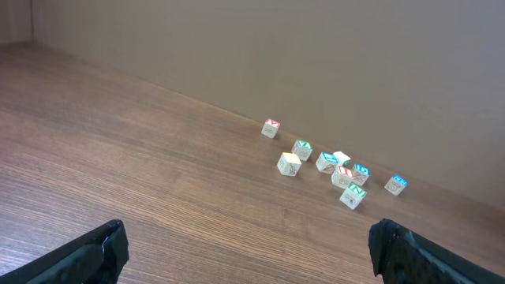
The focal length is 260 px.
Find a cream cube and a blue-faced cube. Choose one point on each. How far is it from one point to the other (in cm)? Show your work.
Cream cube: at (342, 177), depth ≈ 48.6 cm
Blue-faced cube: at (397, 184), depth ≈ 54.3 cm
Gap in the image plane ≈ 13.9 cm
Depth gap = 54.3 − 48.6 = 5.7 cm
Straight-line distance = √(gap in the image plane² + depth gap²) = √(13.9² + 5.7²) = 15.0 cm
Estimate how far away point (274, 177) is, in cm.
44.9
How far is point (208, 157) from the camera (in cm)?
43.3
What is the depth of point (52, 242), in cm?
23.3
